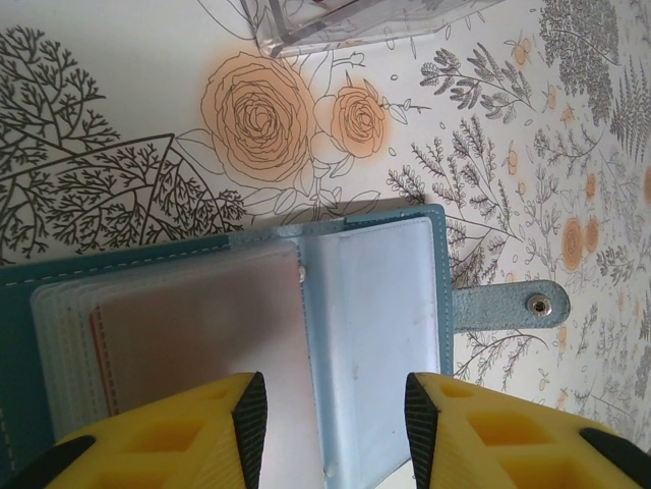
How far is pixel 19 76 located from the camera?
8.5cm

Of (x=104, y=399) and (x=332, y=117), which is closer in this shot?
(x=104, y=399)

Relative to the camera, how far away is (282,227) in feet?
0.41

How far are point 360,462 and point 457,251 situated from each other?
0.10 meters

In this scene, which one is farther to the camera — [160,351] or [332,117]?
[332,117]

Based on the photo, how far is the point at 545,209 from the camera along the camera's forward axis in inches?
10.06

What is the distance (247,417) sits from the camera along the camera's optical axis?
0.08 m

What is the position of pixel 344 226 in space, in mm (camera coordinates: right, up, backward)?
(5, 6, -135)

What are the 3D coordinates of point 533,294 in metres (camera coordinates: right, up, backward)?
(0.091, -0.022, -0.175)

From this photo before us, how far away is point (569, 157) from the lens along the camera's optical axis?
0.28 m

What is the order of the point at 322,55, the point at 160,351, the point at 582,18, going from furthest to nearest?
the point at 582,18 → the point at 322,55 → the point at 160,351

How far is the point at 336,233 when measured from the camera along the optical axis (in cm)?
12.9

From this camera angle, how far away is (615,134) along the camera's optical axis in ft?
1.12

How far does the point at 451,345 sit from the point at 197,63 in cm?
14.9

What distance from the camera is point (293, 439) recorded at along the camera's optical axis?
0.12 meters

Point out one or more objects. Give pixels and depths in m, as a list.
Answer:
- card holder (377, 295): 0.144 m
- box (336, 20): 0.132 m

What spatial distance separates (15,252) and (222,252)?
0.148ft

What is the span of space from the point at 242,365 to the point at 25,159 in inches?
2.72
